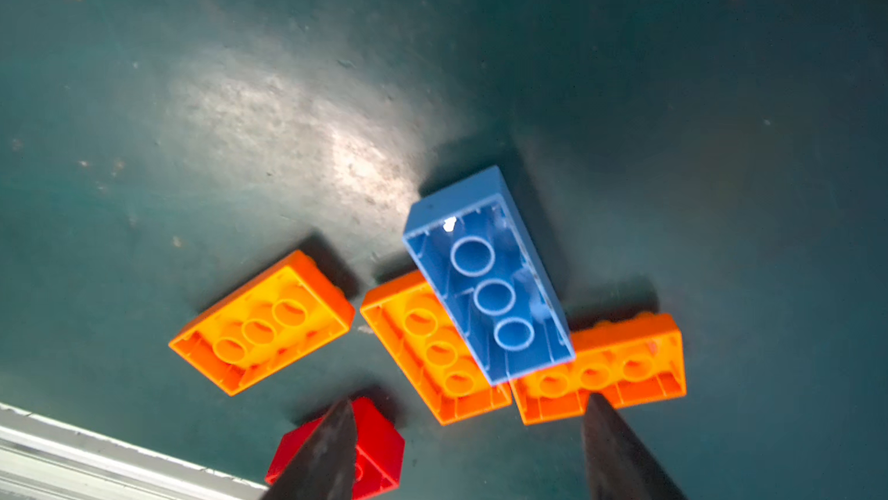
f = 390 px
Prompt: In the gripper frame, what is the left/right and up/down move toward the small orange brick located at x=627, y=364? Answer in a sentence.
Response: Move the gripper 67 millimeters right and 33 millimeters down.

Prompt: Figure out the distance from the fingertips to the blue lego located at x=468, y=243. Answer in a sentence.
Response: It measures 50 millimeters.

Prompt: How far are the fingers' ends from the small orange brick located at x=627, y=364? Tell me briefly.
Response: My estimate: 91 millimeters.

